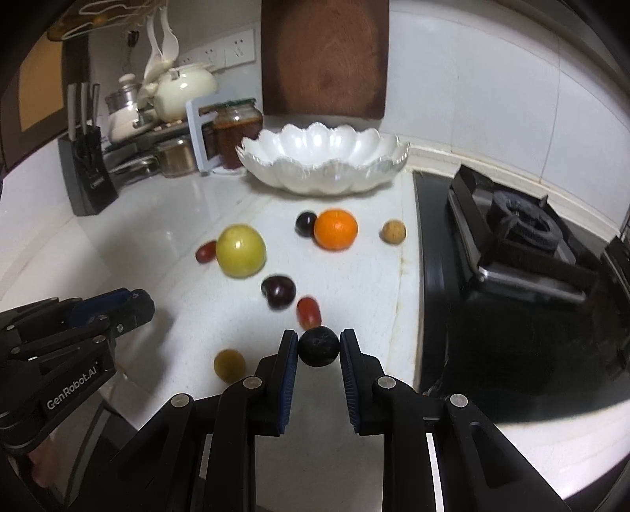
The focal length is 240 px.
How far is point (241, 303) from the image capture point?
202mm

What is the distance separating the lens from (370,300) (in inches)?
7.93

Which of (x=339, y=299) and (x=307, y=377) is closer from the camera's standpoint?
(x=307, y=377)

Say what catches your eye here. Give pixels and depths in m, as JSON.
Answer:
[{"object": "black gas hob", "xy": [512, 252], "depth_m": 0.179}]

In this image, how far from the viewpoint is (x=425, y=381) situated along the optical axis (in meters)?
0.14

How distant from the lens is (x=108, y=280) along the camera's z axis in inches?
8.90

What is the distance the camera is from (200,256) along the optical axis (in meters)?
0.23

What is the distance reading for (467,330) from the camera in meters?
0.17

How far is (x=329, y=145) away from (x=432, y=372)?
1.526 ft

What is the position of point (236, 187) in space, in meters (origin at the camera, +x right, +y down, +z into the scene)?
(-0.140, -0.144, 0.385)

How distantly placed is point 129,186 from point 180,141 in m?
0.25

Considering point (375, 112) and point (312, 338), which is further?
point (375, 112)

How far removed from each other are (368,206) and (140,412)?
34.4 centimetres

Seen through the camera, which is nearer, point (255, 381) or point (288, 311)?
point (255, 381)

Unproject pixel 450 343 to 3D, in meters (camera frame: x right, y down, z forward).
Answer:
(0.101, 0.055, 0.160)

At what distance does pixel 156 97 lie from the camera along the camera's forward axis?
0.34 m

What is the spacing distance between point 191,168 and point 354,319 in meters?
0.49

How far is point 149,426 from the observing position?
46 mm
